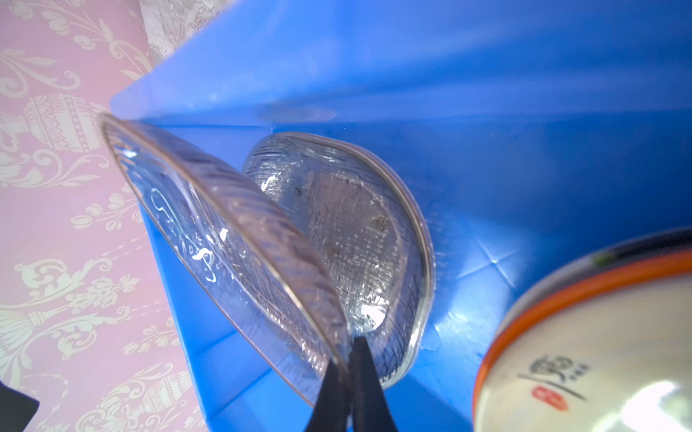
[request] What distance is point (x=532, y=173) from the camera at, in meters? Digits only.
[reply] 0.090
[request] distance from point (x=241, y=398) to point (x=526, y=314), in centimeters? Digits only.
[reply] 24.4
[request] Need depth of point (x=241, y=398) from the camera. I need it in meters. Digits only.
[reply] 0.218
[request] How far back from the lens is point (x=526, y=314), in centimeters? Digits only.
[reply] 7.1
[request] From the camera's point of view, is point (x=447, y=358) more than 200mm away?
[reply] Nope
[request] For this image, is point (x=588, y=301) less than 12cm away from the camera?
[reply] Yep
